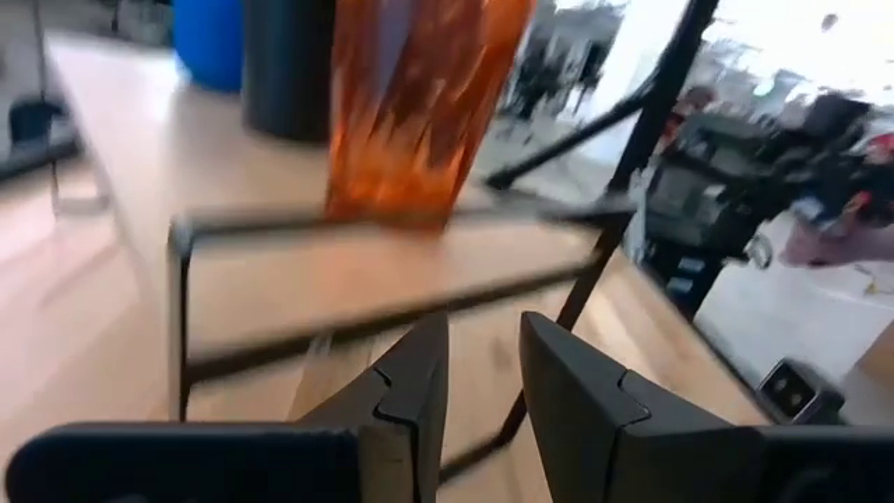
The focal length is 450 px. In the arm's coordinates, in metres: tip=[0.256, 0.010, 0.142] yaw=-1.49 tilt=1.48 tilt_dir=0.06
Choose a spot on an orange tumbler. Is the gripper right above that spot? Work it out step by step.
Orange tumbler: pixel (423, 50)
Going straight down, the gripper lands: below the picture
Gap right in the picture ≈ -0.035 m
Gap up in the picture ≈ 0.088 m
Picture right, in the arm's axes = (cos(yaw), sin(yaw)) = (cos(-1.49), sin(-1.49)) = (0.081, -0.997)
Picture up, in the arm's axes = (-sin(yaw), cos(yaw)) = (0.997, 0.081)
Move = gap right × picture right + gap up × picture up = -0.035 × (0.081, -0.997) + 0.088 × (0.997, 0.081) = (0.085, 0.042) m
Goal = tip + move = (0.256, 0.010) + (0.085, 0.042) = (0.341, 0.052) m
Length of the move = √(0.085² + 0.042²) = 0.095 m
Lined up (within 0.02 m)? 0.095 ≥ 0.02, so no
